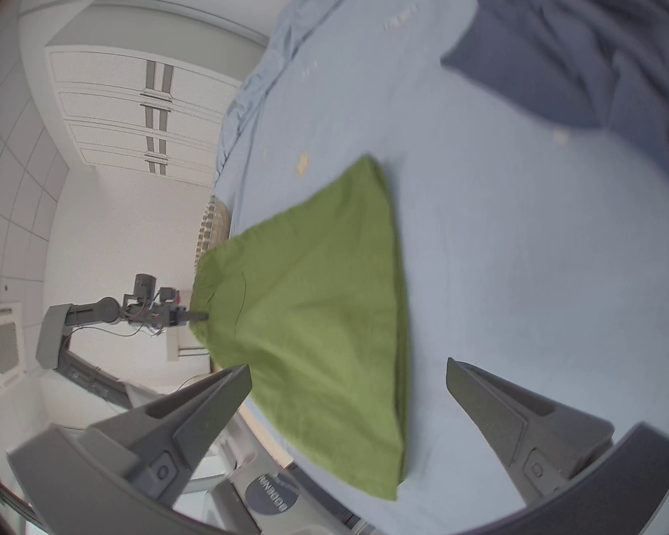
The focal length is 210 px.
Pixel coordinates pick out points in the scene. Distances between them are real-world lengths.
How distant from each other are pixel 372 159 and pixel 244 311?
302 millimetres

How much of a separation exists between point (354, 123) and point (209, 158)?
2139 millimetres

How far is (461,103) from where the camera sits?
0.114 m

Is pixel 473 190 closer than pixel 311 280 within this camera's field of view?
Yes

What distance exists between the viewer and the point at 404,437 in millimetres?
121

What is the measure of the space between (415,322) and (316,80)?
15.96 inches

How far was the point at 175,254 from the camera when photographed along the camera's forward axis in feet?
9.488

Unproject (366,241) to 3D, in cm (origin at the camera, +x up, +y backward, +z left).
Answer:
(2.1, -17.3, -2.7)

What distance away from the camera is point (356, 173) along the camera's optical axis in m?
0.184

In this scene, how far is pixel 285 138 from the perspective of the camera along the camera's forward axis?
0.354m

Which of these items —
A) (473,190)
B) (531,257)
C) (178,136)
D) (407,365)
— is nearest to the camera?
(531,257)

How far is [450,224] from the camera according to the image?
0.122 metres

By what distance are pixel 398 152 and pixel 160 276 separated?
3.748m

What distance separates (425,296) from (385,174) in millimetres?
105

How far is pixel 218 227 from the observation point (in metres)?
0.554

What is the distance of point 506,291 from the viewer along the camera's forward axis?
0.308 ft

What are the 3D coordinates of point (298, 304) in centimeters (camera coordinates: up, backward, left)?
(-4.0, -22.8, 4.0)

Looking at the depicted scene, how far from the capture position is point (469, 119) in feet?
0.363

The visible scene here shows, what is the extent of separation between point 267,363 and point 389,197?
0.251m

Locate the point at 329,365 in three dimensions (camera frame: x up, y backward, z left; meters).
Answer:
(-0.089, -0.183, 0.005)

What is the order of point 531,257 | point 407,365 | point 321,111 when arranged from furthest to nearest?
point 321,111 > point 407,365 > point 531,257

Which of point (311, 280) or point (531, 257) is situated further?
point (311, 280)
